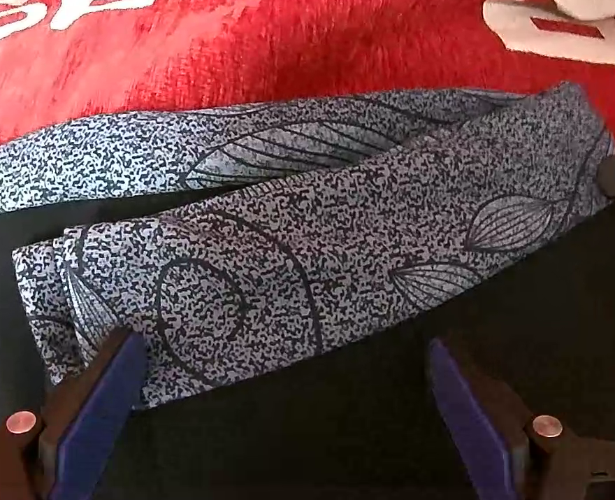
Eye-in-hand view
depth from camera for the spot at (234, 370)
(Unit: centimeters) around 11.7 cm
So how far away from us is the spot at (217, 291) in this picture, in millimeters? around 116 mm
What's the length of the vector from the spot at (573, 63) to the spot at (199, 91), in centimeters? around 22.6 cm
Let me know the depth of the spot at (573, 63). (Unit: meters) around 0.217 m
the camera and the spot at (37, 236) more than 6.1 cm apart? yes
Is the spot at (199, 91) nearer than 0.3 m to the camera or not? yes
